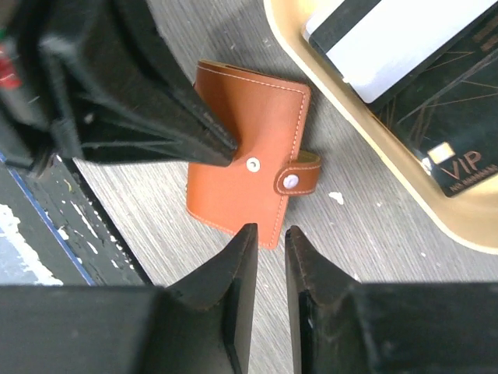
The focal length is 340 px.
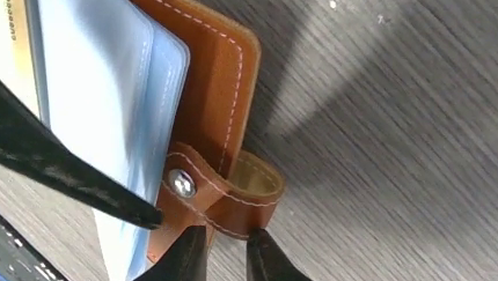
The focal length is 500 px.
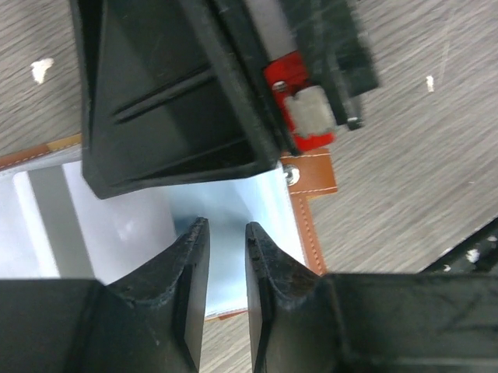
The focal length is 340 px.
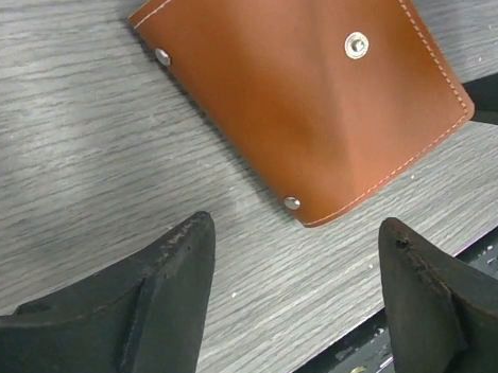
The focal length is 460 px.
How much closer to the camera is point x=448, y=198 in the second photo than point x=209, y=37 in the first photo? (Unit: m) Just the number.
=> 0.082
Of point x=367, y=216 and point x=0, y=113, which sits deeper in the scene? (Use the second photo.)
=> point x=367, y=216
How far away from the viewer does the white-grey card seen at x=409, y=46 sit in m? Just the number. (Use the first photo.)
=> 0.160
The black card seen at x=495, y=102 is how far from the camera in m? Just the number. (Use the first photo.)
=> 0.158
